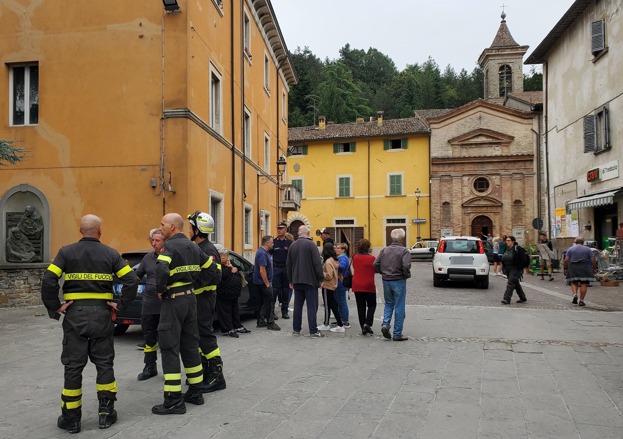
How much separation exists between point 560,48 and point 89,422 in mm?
26453

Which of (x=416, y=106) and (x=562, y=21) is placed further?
(x=416, y=106)

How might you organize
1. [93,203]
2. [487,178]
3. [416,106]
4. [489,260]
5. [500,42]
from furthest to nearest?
[416,106] > [500,42] > [487,178] > [489,260] > [93,203]

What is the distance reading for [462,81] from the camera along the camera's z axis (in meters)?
75.1

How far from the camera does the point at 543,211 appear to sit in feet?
128

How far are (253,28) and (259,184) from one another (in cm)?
601

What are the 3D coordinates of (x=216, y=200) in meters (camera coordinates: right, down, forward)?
(-2.78, -0.55, 15.14)

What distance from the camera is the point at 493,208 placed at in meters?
40.3

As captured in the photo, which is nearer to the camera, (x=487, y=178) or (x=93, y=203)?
(x=93, y=203)

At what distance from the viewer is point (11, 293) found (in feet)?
39.7

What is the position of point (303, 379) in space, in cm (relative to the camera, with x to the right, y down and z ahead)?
(-9, 178, 577)

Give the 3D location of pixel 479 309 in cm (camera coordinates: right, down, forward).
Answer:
(393, 209, 1208)

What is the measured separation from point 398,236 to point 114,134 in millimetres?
8235

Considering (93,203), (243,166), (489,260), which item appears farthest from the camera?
(489,260)

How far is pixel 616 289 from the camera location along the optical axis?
16.0 m

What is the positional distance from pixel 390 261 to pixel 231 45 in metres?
11.2

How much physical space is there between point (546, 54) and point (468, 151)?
1492 cm

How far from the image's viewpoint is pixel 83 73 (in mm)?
13312

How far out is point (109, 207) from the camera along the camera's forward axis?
12977mm

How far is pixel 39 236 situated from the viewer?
43.4 feet

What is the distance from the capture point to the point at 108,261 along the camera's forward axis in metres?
4.49

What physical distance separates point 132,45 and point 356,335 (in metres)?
9.36

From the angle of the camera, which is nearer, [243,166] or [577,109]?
[243,166]
